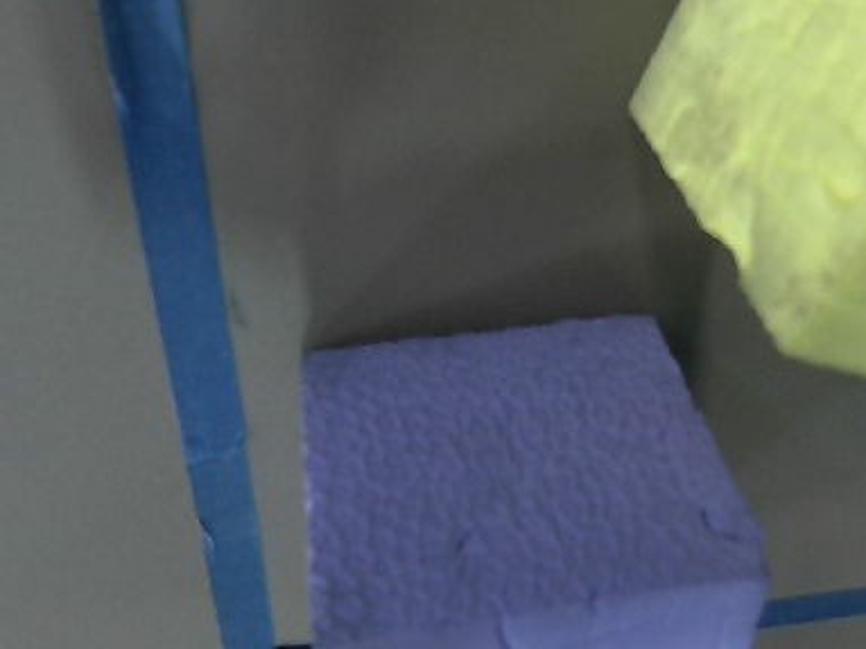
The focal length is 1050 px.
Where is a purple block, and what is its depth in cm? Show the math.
Pixel: (539, 580)
Edges: (313, 586), (763, 569)
Span in the image = √((763 − 313)² + (586 − 569)²) = 450 px
Physical span ≈ 5.6 cm
Depth = focal length × physical span / span in the image = 1050 × 5.6 / 450 = 13.1 cm
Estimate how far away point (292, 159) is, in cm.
14.9
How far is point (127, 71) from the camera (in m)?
0.137
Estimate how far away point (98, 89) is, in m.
0.138
